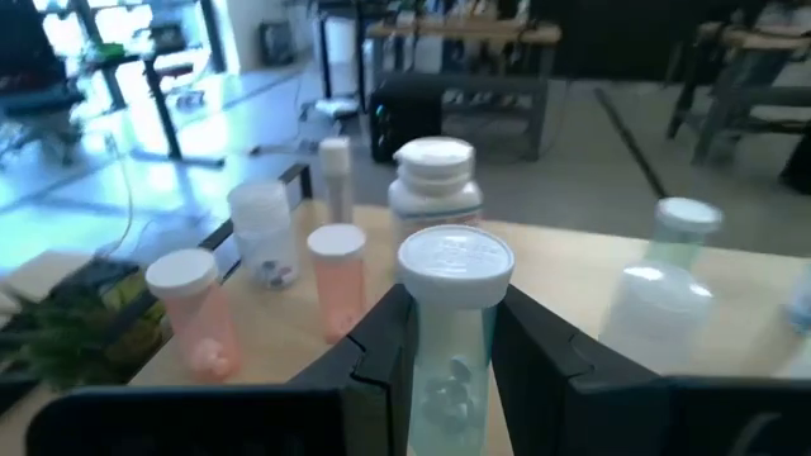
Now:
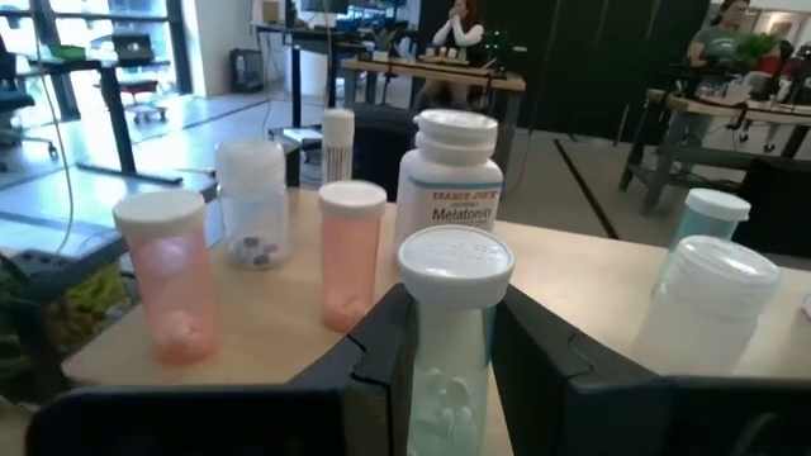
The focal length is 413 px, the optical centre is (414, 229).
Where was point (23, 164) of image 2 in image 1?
[84, 156]
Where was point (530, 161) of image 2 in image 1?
[569, 115]
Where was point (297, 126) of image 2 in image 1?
[328, 96]
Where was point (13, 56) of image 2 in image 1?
[62, 61]
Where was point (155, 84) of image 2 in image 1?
[191, 67]
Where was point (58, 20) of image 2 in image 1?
[99, 13]
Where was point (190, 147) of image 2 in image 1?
[230, 126]
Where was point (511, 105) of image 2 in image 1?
[544, 58]
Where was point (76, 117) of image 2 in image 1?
[124, 107]
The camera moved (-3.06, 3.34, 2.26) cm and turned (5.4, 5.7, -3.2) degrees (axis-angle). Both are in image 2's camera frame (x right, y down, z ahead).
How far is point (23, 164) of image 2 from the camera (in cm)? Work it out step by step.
In image 1: (84, 156)
Lens distortion: small
Without the rotation = (84, 156) rotated by (-5.4, -5.7, 3.2) degrees = (21, 170)
Shift in y = 170 − 164 = 6 px, too small to triangulate
Depth ≈ 265.6 cm
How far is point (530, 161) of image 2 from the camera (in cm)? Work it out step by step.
In image 1: (569, 115)
Lens distortion: small
Without the rotation = (569, 115) rotated by (-5.4, -5.7, 3.2) degrees = (526, 166)
Shift in y = 166 − 161 = 5 px, too small to triangulate
Depth ≈ 391.9 cm
